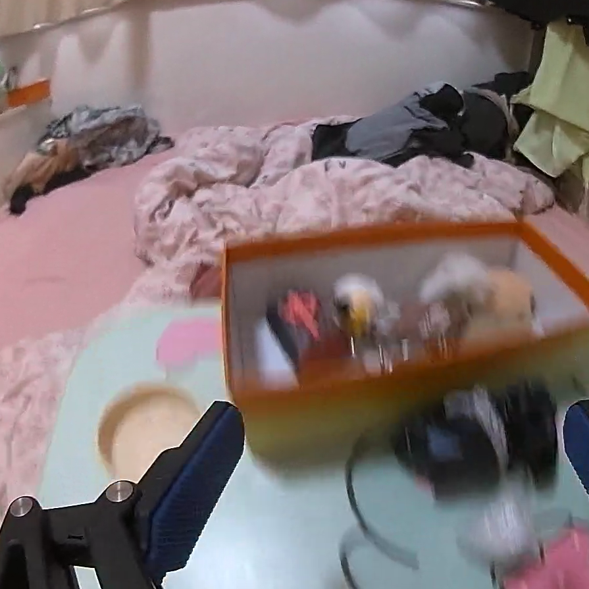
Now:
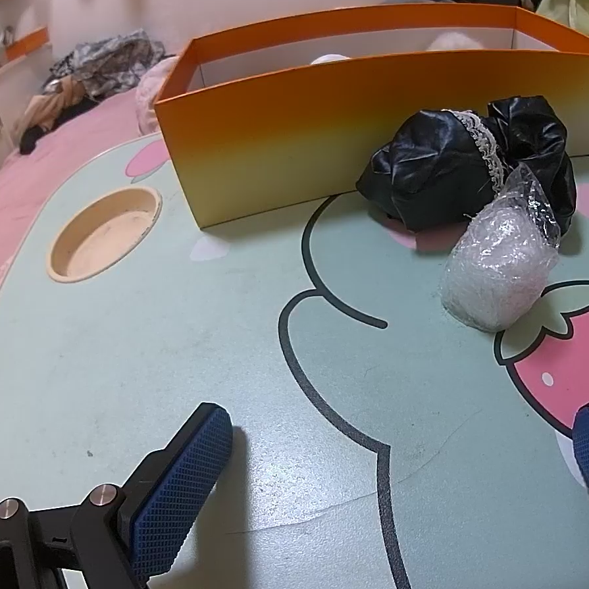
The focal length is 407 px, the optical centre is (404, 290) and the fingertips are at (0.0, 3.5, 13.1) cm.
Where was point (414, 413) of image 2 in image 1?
out of view
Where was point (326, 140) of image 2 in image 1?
[364, 406]
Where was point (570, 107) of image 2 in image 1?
[561, 358]
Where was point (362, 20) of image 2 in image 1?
[382, 237]
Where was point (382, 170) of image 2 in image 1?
[416, 450]
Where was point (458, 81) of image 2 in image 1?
[475, 365]
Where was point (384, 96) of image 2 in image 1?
[414, 380]
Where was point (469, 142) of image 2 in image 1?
[485, 444]
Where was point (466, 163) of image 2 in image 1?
[480, 450]
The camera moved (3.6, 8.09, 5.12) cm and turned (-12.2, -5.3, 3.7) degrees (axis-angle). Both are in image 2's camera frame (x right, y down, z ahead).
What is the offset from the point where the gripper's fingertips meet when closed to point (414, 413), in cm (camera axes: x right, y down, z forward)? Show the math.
Same point in image 1: out of view, so can't triangulate
Estimated depth ≈ 11.4 cm
Right of the camera = (x − centre x) × depth / focal length = (414 − 404) × 11.4 / 407 = 0.3 cm
Down from the camera = (y − centre y) × depth / focal length = (413 − 290) × 11.4 / 407 = 3.4 cm
Offset = (right, down, depth) − fingertips = (0.3, 3.4, 11.4) − (0.0, 3.5, 13.1) = (0.3, -0.1, -1.7) cm
Between the fingers? yes
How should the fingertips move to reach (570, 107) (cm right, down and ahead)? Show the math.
Same point in image 1: (561, 358)
Lens distortion: too large to triangulate
Estimated depth ≈ 18.6 cm
Right of the camera ≈ 8.8 cm
Down from the camera ≈ -9.7 cm
Offset = (right, down, depth) − fingertips = (8.8, -9.7, 18.6) − (0.0, 3.5, 13.1) = (8.8, -13.2, 5.5) cm
Between the fingers? no
